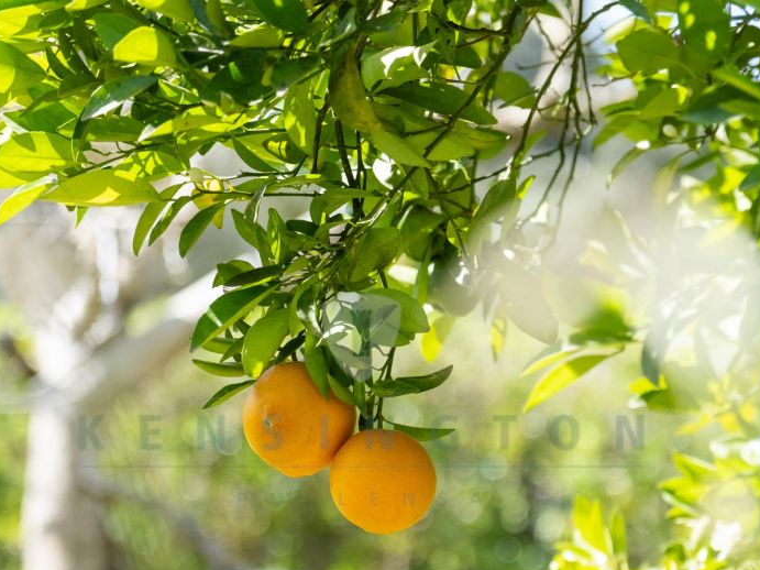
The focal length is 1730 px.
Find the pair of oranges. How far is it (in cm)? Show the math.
Location: (328, 438)
Opposite edges: (252, 390), (428, 510)
Span in pixels = sqrt((428 - 252)^2 + (510 - 390)^2) = 213 px
Physical span ≈ 13.9 cm
Distance from the camera = focal length * physical span / span in pixels = 1730 * 13.9 / 213 = 112.9 cm
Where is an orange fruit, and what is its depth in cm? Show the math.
Location: (295, 421)
Opposite edges: (255, 381), (332, 458)
Span in pixels = sqrt((332 - 255)^2 + (458 - 381)^2) = 109 px
Physical span ≈ 7.0 cm
Distance from the camera = focal length * physical span / span in pixels = 1730 * 7.0 / 109 = 111.1 cm
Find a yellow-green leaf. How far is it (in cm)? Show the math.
Location: (102, 189)
Opposite edges: (43, 196), (153, 188)
Span in pixels = sqrt((153 - 43)^2 + (196 - 188)^2) = 110 px
Physical span ≈ 6.9 cm
Distance from the camera = focal length * physical span / span in pixels = 1730 * 6.9 / 110 = 108.5 cm
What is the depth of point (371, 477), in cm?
114.5
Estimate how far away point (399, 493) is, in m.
1.161
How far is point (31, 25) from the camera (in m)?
1.072
